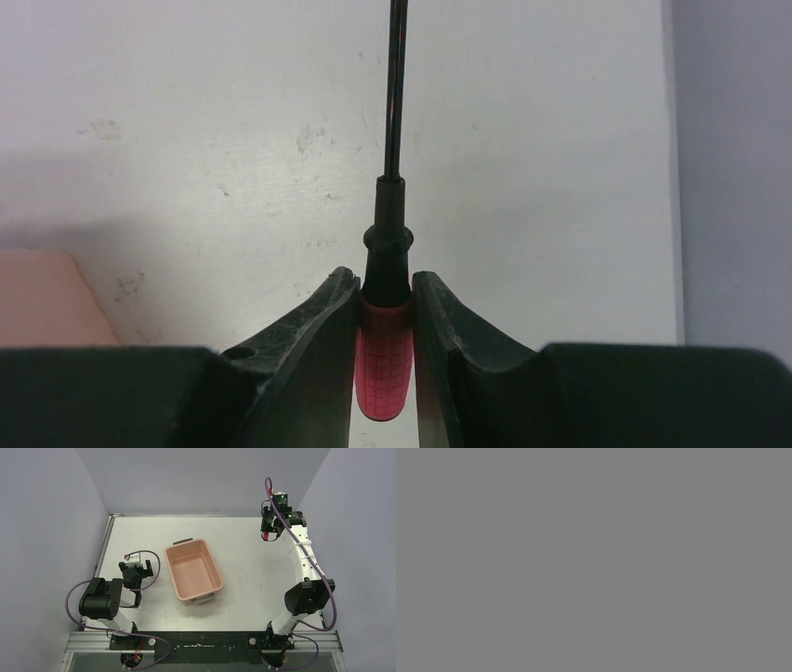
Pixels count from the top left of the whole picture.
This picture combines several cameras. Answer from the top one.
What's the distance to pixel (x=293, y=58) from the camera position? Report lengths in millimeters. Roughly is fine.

~353 millimeters

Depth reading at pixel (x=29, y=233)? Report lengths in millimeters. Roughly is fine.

~363 millimeters

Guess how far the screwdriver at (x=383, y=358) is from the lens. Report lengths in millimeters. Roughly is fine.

~142 millimeters

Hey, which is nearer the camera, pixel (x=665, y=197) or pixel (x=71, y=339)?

pixel (x=71, y=339)

